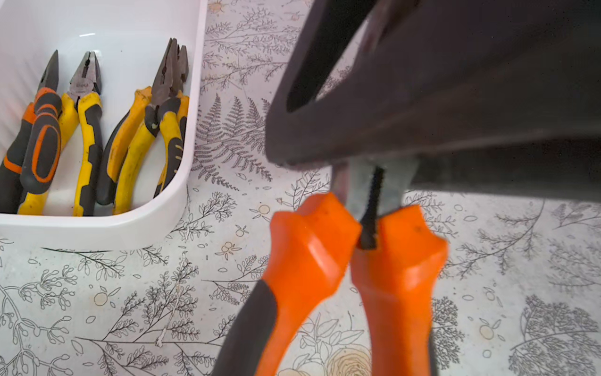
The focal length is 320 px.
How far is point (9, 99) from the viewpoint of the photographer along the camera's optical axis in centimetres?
21.5

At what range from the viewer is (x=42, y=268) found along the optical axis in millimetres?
184

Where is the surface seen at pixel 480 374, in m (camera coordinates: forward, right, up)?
(0.215, 0.108, -0.110)

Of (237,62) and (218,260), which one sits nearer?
(218,260)

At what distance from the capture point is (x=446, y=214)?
27.2 cm

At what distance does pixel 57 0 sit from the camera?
25.8 centimetres

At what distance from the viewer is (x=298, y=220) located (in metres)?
0.066

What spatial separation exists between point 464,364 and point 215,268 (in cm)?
16.8

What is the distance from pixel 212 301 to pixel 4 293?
0.465ft

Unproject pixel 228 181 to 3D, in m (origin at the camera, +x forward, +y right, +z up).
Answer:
(0.248, -0.059, 0.004)

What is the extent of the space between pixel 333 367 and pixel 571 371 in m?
0.148

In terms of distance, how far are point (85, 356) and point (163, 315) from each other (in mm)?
53

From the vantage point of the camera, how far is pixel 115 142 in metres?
0.225

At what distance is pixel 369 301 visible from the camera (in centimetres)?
7.6

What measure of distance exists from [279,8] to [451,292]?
310 millimetres

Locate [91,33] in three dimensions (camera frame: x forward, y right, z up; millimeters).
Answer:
(283, -199, 139)

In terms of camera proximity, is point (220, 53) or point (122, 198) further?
point (220, 53)

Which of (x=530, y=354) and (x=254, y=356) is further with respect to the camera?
(x=530, y=354)

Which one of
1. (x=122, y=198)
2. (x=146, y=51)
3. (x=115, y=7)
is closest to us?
(x=122, y=198)

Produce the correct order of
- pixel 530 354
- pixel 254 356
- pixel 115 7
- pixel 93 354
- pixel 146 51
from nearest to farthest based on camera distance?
1. pixel 254 356
2. pixel 93 354
3. pixel 530 354
4. pixel 115 7
5. pixel 146 51

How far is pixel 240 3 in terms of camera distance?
366 mm

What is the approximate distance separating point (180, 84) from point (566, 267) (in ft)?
1.047

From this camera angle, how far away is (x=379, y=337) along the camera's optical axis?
0.241 feet
